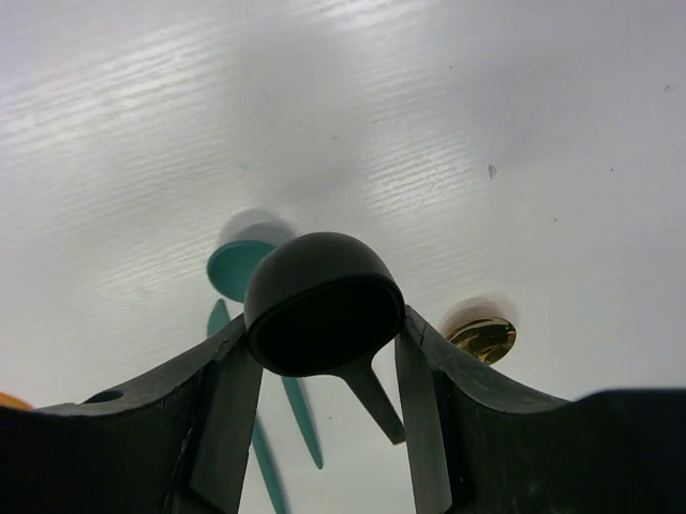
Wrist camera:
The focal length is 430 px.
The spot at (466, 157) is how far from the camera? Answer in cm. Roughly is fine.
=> about 19 centimetres
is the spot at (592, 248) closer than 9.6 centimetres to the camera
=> no
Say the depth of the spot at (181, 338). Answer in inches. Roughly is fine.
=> about 9 inches
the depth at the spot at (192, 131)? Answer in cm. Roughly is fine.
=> about 18 centimetres
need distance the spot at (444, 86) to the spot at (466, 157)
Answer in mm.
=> about 34 millimetres
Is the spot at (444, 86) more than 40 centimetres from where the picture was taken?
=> no
